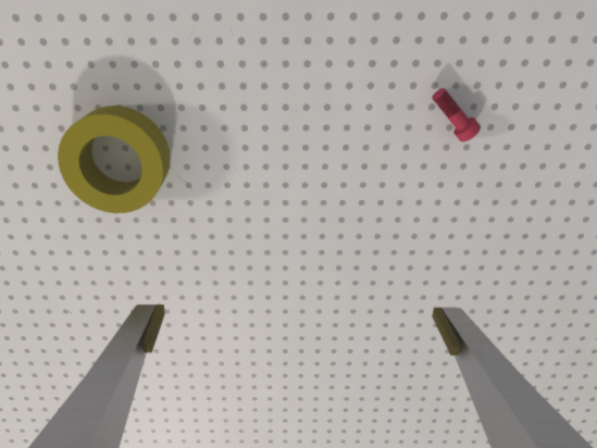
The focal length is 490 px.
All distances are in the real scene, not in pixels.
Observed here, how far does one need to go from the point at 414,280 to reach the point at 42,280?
0.230 meters

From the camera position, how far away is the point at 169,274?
11.80 inches

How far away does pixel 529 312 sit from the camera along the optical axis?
0.320m

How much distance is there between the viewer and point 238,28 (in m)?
0.239

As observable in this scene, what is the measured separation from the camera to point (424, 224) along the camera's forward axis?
29.0 centimetres

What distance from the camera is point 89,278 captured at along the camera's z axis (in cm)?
30.0

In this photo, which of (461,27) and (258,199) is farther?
(258,199)

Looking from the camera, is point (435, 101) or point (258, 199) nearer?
point (435, 101)

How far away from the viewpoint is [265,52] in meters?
0.245

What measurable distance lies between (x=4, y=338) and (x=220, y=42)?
240 mm

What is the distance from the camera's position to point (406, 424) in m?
0.362

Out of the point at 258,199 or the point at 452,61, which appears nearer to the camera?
the point at 452,61

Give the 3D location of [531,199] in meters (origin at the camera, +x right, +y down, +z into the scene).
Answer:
(0.132, -0.014, 0.284)

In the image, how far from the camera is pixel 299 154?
0.268m

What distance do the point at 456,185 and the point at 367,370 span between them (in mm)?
141

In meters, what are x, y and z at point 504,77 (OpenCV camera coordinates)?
(0.104, -0.074, 0.254)

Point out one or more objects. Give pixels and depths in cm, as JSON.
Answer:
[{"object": "bolt", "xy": [456, 115], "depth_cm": 25.1}]

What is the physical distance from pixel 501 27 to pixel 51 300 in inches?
11.78
